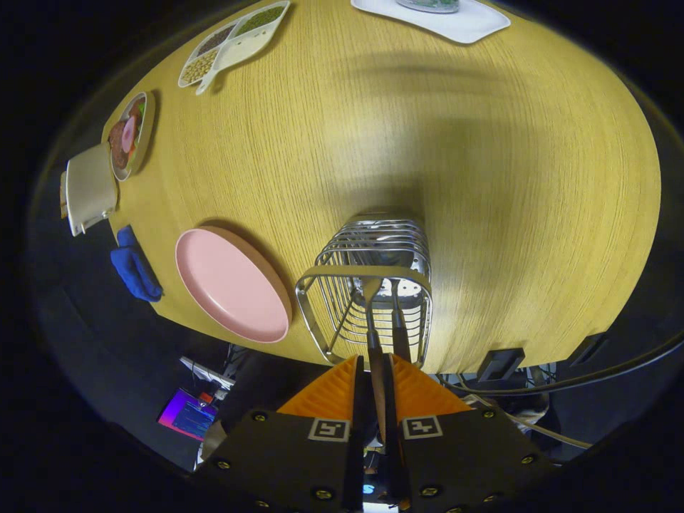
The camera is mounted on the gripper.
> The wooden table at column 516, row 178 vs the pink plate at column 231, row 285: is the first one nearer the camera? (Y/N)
Y
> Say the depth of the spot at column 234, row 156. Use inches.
8.5 in
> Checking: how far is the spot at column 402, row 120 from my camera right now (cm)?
15.4 cm
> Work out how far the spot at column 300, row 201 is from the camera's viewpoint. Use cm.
22.2 cm
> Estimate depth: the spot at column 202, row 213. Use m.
0.270 m
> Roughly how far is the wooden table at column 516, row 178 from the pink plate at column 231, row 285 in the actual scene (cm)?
36.9 cm
